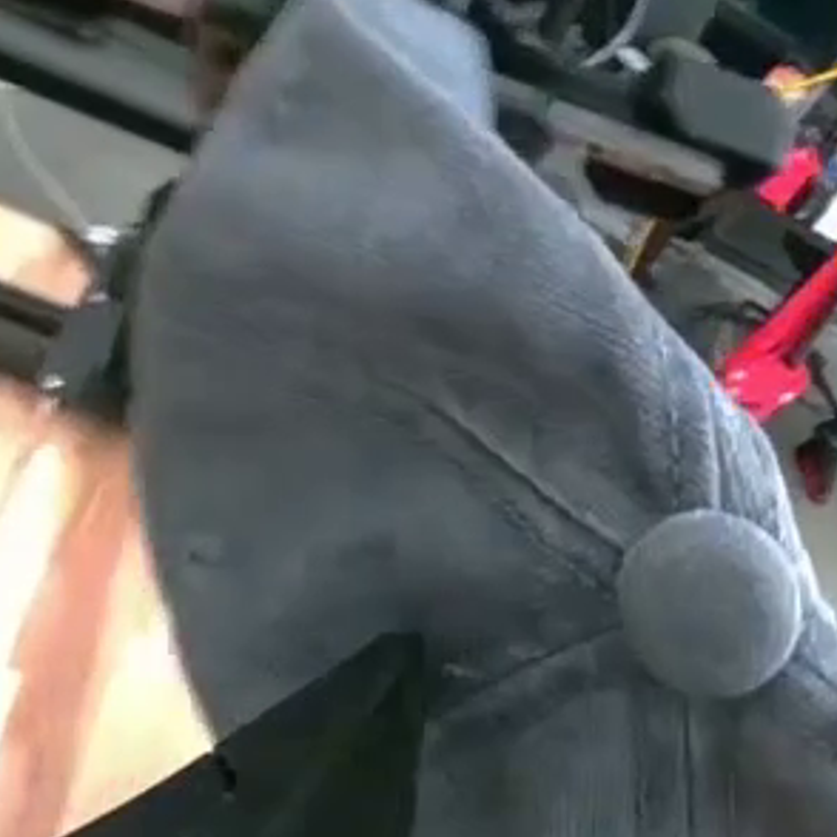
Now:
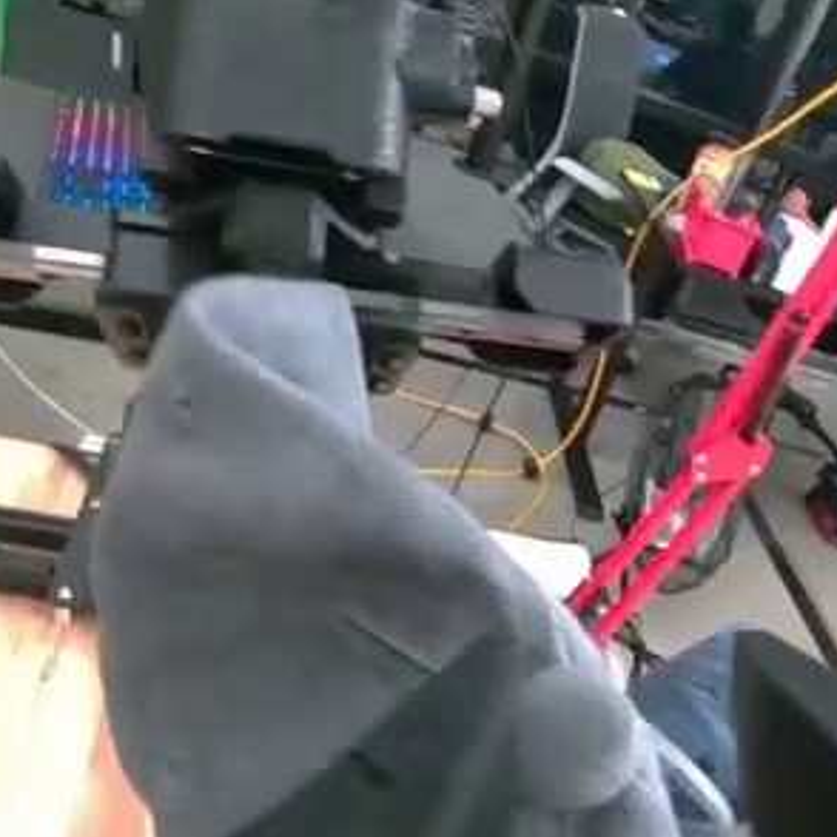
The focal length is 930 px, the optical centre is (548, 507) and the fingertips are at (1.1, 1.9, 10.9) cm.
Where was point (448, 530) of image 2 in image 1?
[580, 292]
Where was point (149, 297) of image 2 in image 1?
[248, 16]
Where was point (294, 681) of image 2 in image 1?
[354, 468]
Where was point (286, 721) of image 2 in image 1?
[338, 507]
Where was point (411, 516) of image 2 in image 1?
[532, 267]
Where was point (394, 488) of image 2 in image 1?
[519, 226]
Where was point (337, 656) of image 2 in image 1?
[409, 443]
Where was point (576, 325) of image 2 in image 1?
[716, 163]
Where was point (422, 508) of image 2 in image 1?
[551, 257]
